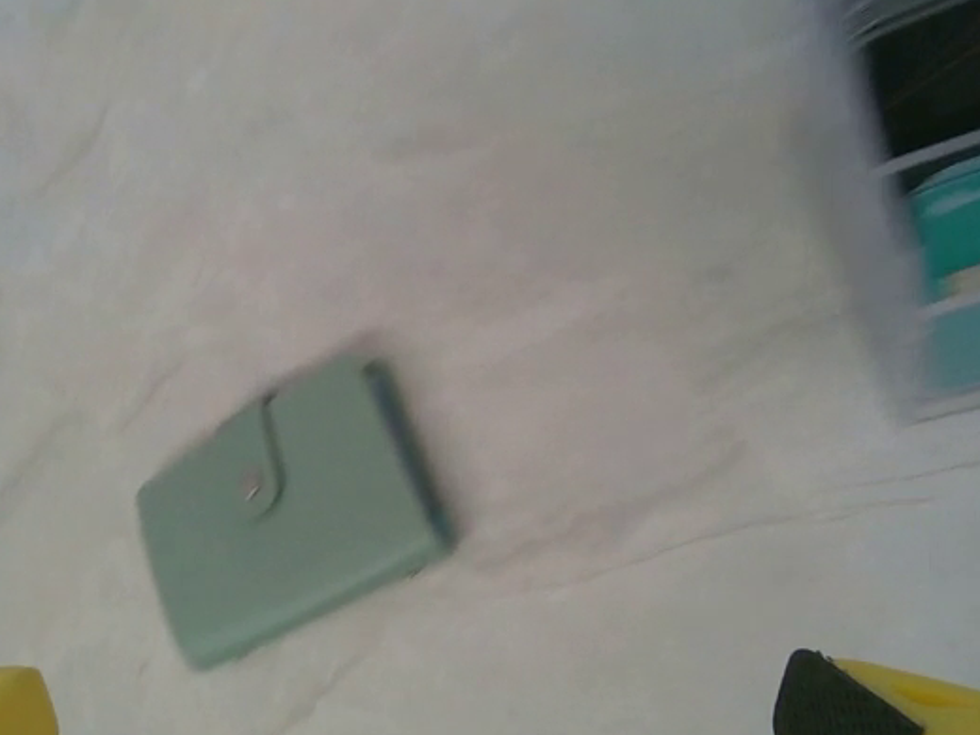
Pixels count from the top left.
1. open gripper how much for the card holder in millimeters? Return JSON.
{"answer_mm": 77}
2. Along the viewing direction, how far away is the card holder in millimeters? Return JSON.
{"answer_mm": 252}
